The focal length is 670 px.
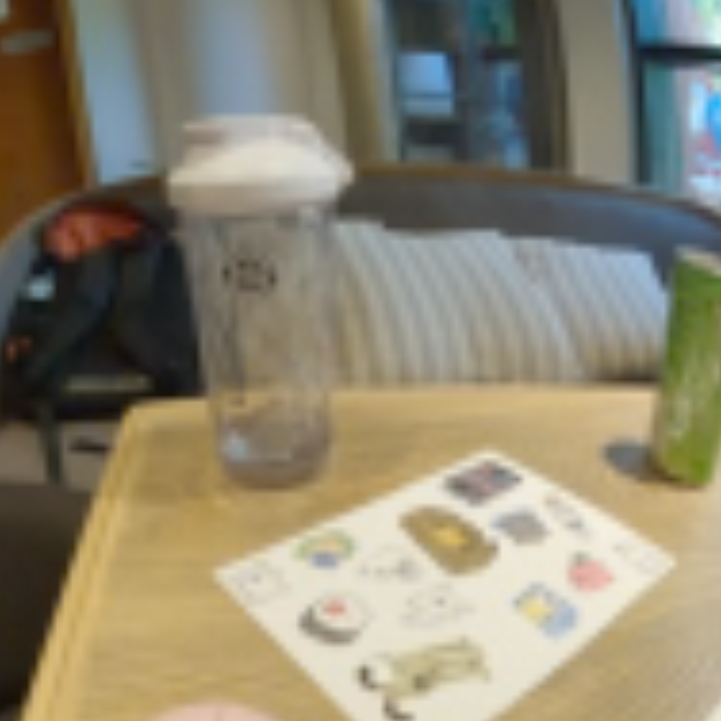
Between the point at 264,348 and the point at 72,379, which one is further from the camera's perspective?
the point at 72,379

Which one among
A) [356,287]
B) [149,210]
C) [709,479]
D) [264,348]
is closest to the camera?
[264,348]

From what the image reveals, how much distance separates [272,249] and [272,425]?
0.10 meters

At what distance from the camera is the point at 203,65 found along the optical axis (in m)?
2.51

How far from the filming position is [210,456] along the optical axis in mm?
438

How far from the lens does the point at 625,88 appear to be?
7.106 feet

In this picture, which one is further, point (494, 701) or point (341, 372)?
point (341, 372)

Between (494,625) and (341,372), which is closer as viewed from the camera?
(494,625)

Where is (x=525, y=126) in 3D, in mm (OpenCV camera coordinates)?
(763, -1051, 2749)

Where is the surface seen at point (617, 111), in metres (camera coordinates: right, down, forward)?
(1.007, -0.985, 2.241)

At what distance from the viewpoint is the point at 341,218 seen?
4.741ft

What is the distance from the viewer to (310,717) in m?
0.24

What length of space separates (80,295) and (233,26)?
6.062 feet

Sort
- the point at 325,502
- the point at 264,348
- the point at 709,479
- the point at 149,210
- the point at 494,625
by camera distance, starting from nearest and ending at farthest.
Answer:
1. the point at 494,625
2. the point at 264,348
3. the point at 325,502
4. the point at 709,479
5. the point at 149,210

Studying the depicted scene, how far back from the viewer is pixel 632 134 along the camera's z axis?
7.309ft

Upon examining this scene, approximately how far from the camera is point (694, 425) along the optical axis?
410mm

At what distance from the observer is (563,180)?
4.928 feet

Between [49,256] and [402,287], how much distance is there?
708mm

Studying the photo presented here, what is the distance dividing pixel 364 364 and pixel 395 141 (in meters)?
1.56

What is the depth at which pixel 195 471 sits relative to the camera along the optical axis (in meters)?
0.42

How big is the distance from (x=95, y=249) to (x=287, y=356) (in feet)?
3.50

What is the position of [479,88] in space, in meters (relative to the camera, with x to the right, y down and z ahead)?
(0.542, -1.139, 2.567)

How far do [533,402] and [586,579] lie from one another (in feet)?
0.71
